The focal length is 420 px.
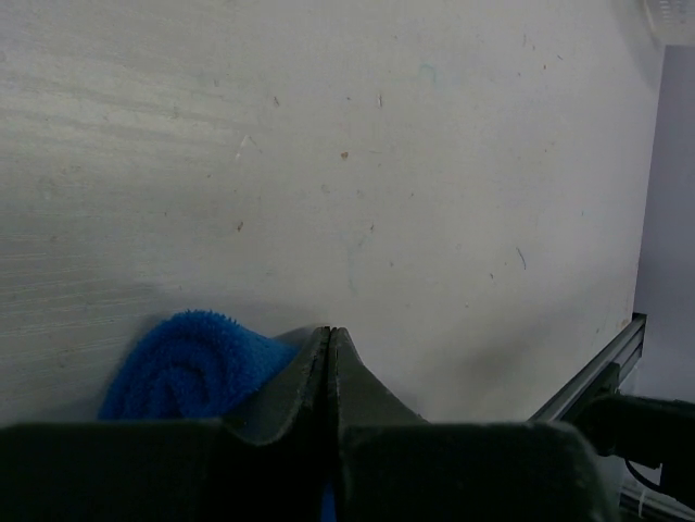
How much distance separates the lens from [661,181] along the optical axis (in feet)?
2.048

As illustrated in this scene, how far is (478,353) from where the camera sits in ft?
0.836

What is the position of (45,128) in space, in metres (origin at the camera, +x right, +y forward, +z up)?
(-0.066, 0.089, 0.029)

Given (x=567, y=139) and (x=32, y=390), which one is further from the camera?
(x=567, y=139)

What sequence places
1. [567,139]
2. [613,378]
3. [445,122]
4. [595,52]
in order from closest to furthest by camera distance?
[445,122]
[567,139]
[595,52]
[613,378]

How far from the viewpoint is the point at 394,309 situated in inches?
7.39

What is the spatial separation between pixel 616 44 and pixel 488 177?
0.917ft

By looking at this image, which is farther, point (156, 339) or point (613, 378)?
point (613, 378)

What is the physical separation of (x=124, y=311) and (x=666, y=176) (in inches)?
29.30

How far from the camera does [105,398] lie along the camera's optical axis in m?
0.103

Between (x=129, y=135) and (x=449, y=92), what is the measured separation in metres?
0.148

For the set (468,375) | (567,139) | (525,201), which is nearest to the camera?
(468,375)

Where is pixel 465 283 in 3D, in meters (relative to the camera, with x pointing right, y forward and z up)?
(0.061, 0.232, -0.010)

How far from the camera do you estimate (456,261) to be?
22.3 cm

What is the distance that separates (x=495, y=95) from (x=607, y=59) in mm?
231

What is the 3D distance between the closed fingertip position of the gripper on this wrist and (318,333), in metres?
0.012

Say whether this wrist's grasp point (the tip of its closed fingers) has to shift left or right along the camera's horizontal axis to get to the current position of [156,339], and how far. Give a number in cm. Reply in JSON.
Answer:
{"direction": "left", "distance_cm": 4.2}

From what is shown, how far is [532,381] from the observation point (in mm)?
333

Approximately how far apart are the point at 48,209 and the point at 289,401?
6.7cm

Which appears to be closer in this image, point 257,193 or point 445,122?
point 257,193

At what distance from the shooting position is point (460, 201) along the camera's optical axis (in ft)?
0.719

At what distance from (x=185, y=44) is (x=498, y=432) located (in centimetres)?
11.6

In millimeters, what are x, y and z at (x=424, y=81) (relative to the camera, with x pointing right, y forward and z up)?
(30, 184, 80)

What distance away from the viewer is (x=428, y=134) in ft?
0.626

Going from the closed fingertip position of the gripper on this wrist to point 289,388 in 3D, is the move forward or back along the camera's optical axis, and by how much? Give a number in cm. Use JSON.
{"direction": "back", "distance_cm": 5.7}

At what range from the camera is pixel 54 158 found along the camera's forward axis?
0.298 ft

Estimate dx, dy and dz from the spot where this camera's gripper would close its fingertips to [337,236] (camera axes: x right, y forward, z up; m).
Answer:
(0.002, 0.008, 0.035)
